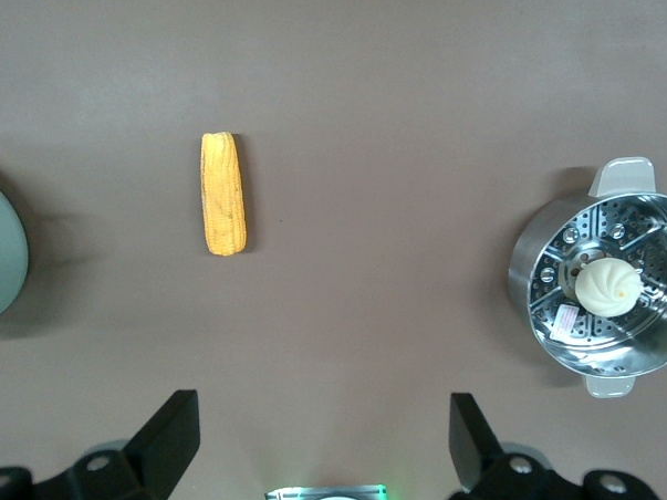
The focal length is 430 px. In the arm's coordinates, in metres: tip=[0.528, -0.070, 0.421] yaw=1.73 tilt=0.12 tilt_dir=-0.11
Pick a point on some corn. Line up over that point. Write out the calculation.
Corn: at (222, 195)
Spot straight below the gripper: (355, 220)
Offset right in the picture ≈ -0.164 m
Offset up in the picture ≈ 0.038 m
Picture right, in the arm's axes = (cos(yaw), sin(yaw)) = (cos(1.73), sin(1.73)) = (-0.159, 0.987)
Picture up, in the arm's axes = (-sin(yaw), cos(yaw)) = (-0.987, -0.159)
Move = offset right × picture right + offset up × picture up = -0.164 × (-0.159, 0.987) + 0.038 × (-0.987, -0.159) = (-0.011, -0.168) m
Goal = tip + move = (0.528, -0.070) + (-0.011, -0.168) = (0.517, -0.238) m
Distance to move = √((-0.011)² + (-0.168)²) = 0.168 m
Already lined up (within 0.02 m)? 0.168 ≥ 0.02, so no
